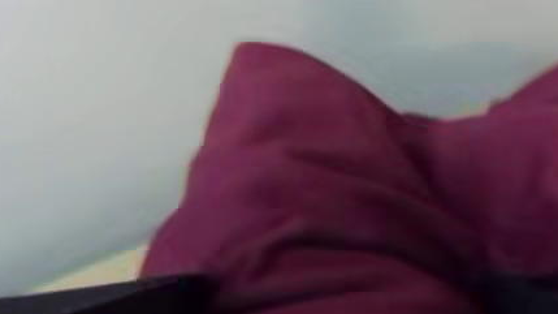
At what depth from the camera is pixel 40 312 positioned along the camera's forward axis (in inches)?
2.32

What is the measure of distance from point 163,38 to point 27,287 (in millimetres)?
372

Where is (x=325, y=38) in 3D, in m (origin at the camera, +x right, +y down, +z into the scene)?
(0.035, -0.093, 0.342)

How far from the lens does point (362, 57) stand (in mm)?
356

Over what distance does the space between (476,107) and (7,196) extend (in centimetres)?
47.7

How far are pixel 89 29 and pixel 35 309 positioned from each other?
29.6 cm

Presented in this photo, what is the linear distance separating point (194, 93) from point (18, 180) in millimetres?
202

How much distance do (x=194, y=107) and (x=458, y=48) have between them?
0.759 ft

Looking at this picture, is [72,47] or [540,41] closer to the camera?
[72,47]

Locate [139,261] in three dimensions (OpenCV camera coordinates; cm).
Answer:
(-12.4, 8.9, 37.1)

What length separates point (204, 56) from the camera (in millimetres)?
338

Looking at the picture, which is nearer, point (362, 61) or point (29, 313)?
point (29, 313)

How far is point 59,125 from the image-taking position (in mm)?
356

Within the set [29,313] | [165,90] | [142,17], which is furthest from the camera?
[165,90]

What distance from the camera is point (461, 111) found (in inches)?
15.86

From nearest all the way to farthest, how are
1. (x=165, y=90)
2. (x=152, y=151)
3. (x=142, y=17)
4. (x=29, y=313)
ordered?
(x=29, y=313) < (x=142, y=17) < (x=165, y=90) < (x=152, y=151)

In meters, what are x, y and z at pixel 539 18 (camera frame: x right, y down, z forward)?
(0.233, -0.130, 0.345)

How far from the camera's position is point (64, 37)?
30.8cm

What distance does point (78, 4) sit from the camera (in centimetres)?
29.4

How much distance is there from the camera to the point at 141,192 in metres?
0.414

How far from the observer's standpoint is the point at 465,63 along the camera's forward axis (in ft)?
1.212

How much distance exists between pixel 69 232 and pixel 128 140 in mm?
142

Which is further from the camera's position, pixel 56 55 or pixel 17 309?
pixel 56 55
